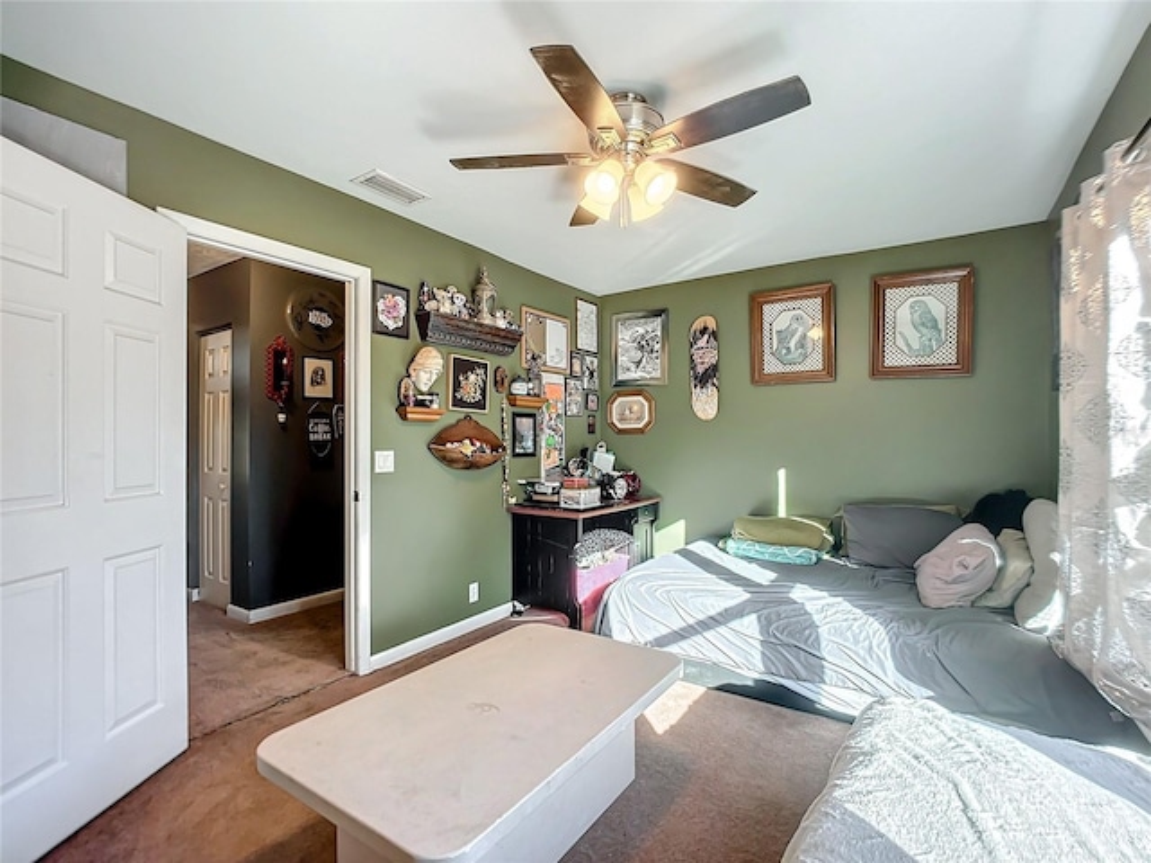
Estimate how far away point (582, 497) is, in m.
3.60
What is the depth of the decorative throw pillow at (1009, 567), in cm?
239.1
